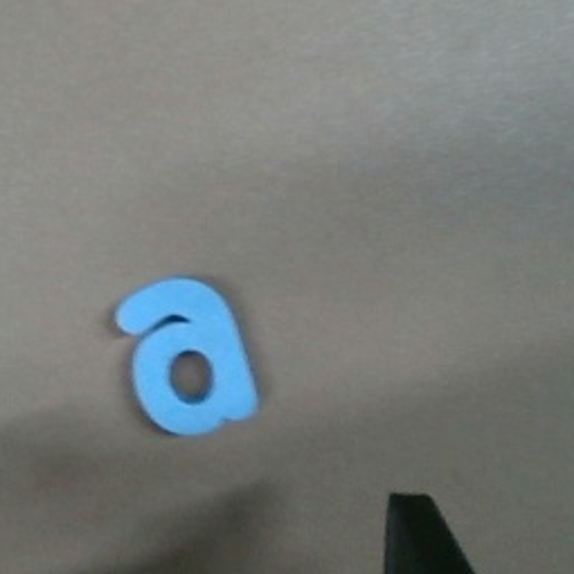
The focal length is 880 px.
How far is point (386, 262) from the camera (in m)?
0.195
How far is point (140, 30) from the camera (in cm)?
19.2
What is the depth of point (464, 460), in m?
0.195
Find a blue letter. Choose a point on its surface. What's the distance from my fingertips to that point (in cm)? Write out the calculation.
Where the fingertips would meet: pixel (130, 535), depth ≈ 16.4 cm
Blue letter: pixel (181, 318), depth ≈ 18.8 cm
Forward = object depth - fingertip depth = 18.8 - 16.4 = 2.4 cm
Right of the fingertips ≈ 1.0 cm
Down from the fingertips ≈ -3.8 cm
Straight-line distance = √(forward² + right² + down²) = √(2.4² + 1.0² + (-3.8)²) = 4.6 cm
